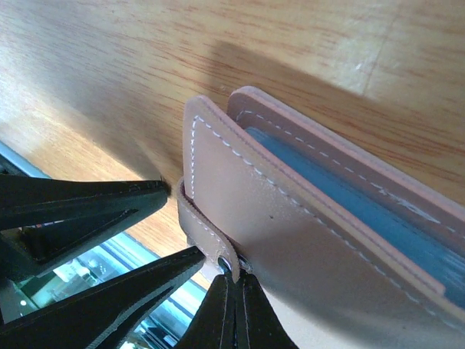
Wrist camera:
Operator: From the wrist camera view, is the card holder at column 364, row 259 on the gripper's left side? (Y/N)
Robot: N.
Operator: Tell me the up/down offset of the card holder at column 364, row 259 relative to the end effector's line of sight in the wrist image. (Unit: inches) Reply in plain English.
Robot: In the tool frame, the up-or-down offset from the tool line to the card holder at column 364, row 259 is 1.4 inches up.
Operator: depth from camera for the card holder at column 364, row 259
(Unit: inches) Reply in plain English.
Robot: The z-distance from the camera to the card holder at column 364, row 259 is 2.1 inches.
